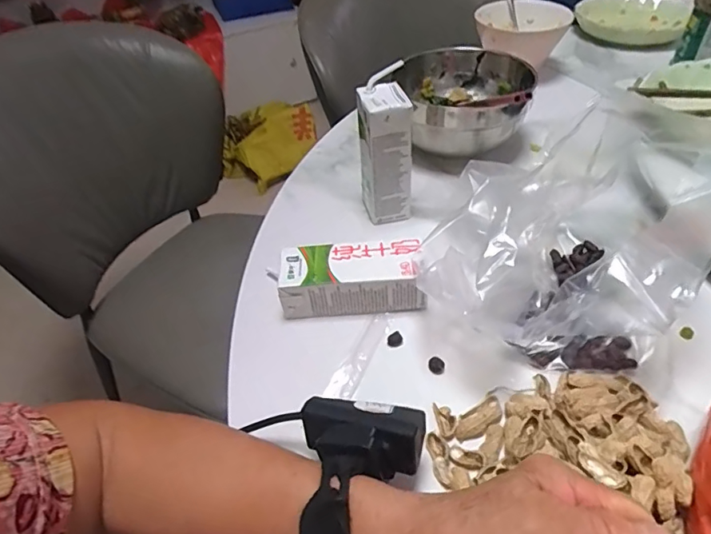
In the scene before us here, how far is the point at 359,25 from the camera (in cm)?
96.3

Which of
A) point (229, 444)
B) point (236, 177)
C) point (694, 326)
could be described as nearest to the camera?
point (229, 444)

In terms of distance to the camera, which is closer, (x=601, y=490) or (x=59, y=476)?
(x=601, y=490)

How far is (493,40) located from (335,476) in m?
0.63

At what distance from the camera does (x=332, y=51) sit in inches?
38.03

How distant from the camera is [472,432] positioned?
1.053ft

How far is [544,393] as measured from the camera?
33.9cm

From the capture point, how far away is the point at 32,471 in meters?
0.22

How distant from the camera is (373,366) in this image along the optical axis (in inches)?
14.55

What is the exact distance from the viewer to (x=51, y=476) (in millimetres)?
230

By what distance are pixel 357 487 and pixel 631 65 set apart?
753 mm

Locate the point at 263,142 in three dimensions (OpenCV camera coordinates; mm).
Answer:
(-357, -480, 1895)

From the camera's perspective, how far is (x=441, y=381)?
36.0cm

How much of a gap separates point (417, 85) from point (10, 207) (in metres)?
0.70

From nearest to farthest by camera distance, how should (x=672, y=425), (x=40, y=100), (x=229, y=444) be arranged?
(x=229, y=444) → (x=672, y=425) → (x=40, y=100)

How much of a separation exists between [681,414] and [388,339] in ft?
0.67

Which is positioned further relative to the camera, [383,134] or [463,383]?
[383,134]

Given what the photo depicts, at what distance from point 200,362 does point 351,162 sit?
474 millimetres

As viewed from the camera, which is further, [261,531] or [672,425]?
[672,425]

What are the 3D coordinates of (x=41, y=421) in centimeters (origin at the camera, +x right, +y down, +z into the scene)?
(-16.0, 7.9, 24.5)

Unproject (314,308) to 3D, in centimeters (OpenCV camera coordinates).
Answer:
(-3.4, 3.4, 39.8)

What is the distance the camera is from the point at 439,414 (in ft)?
1.10

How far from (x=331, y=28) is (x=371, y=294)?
29.48 inches
